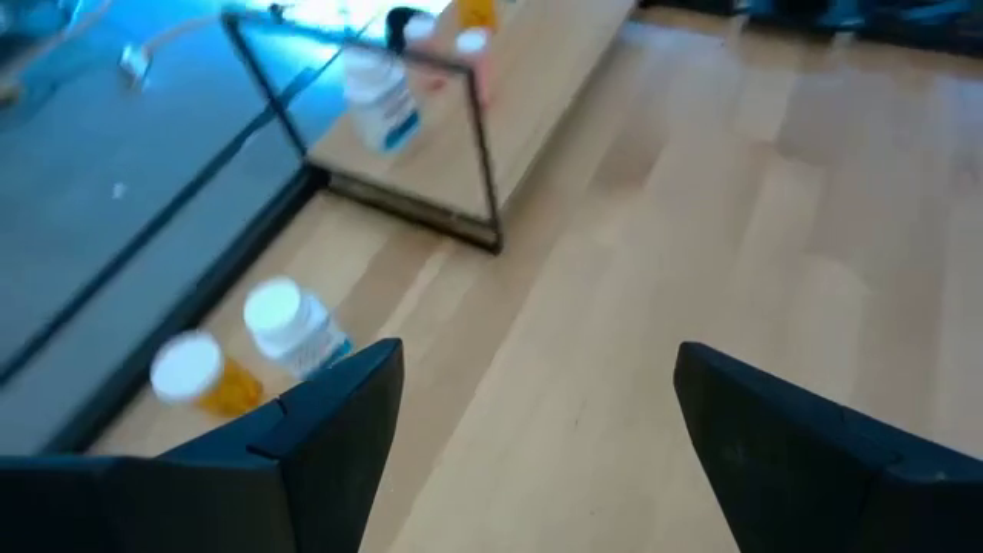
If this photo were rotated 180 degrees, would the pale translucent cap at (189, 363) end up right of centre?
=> yes
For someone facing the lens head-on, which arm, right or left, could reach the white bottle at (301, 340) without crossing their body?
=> right
